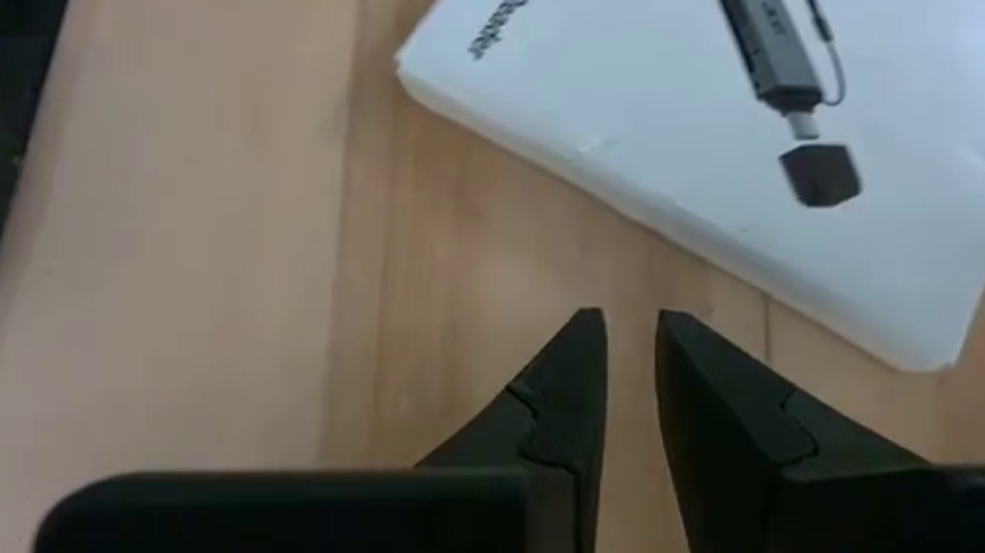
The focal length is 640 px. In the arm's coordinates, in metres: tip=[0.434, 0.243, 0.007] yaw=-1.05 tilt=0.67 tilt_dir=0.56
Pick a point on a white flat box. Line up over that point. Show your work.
White flat box: pixel (741, 102)
Going straight down, the gripper lands at: (639, 351)
Offset right in the image ≈ 0.020 m
Offset up in the image ≈ 0.044 m
Image right, in the arm's axes = (cos(yaw), sin(yaw)) = (cos(-1.05), sin(-1.05)) = (0.498, -0.867)
Image up, in the arm's axes = (-sin(yaw), cos(yaw)) = (0.867, 0.498)
Move = offset right * image right + offset up * image up = 0.020 * (0.498, -0.867) + 0.044 * (0.867, 0.498) = (0.048, 0.005) m
Target = tip + move = (0.434, 0.243) + (0.048, 0.005) = (0.482, 0.248) m
Distance to move = sqrt(0.048^2 + 0.005^2) = 0.048 m
Lined up already (within 0.02 m)? 0.048 >= 0.02, so no
